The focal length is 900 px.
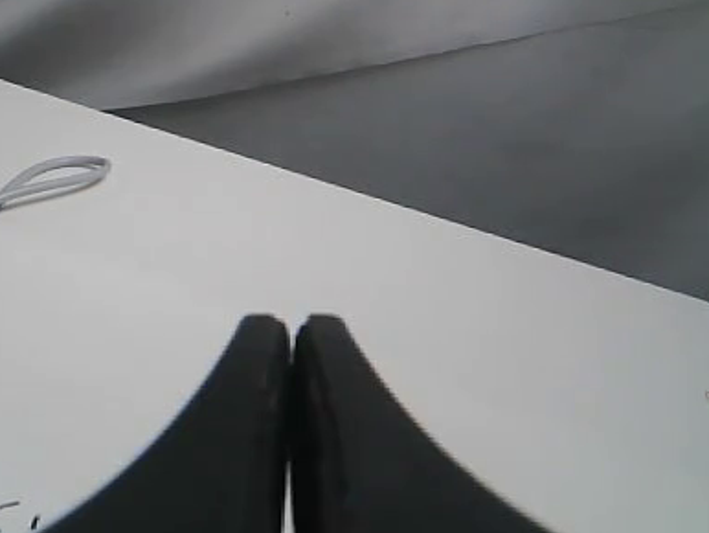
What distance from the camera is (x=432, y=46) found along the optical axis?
935 millimetres

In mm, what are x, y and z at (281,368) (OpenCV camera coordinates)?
(-8, 11, 101)

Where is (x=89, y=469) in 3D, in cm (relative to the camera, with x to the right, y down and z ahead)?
(-12.0, 9.1, 41.4)

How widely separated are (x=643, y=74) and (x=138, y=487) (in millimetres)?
898

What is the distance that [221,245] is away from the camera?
2.029 feet

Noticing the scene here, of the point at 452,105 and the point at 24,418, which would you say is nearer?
the point at 24,418

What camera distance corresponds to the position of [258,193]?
27.73 inches

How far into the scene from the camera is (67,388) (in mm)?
458

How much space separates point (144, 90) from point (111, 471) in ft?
2.302

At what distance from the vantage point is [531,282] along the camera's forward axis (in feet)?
2.161

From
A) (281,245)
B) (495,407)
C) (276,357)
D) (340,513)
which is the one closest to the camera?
(340,513)

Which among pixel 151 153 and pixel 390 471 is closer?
pixel 390 471

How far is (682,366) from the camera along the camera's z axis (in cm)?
59.4

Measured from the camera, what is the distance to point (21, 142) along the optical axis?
70.9cm

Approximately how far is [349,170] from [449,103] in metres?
0.137

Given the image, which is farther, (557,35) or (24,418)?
(557,35)

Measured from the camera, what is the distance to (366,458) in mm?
83

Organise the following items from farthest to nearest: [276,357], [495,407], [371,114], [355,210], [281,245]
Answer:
[371,114] > [355,210] > [281,245] > [495,407] > [276,357]

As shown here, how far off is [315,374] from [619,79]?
0.870 metres

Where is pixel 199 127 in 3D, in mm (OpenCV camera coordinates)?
(-182, -162, 1043)

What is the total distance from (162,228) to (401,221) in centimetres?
19.0

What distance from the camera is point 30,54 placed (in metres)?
1.049

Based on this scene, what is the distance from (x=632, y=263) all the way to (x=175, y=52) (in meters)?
0.546
